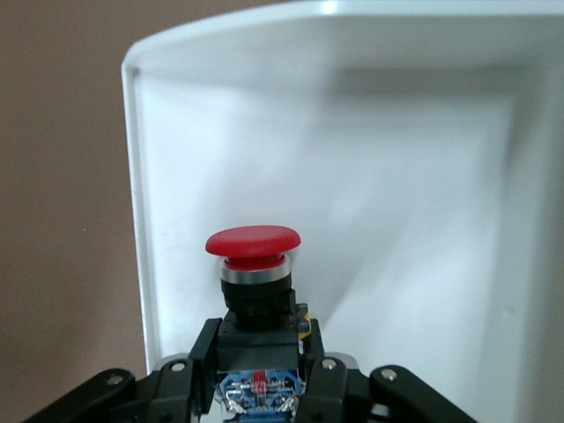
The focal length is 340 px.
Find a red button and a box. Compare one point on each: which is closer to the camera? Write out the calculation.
Red button: pixel (249, 247), depth ≈ 14.4 cm
Box: pixel (390, 129), depth ≈ 17.1 cm
Compare the depths: 14.4 < 17.1
Closer: red button
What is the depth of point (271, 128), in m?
0.166
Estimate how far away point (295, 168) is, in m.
0.172
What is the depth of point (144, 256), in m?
0.164
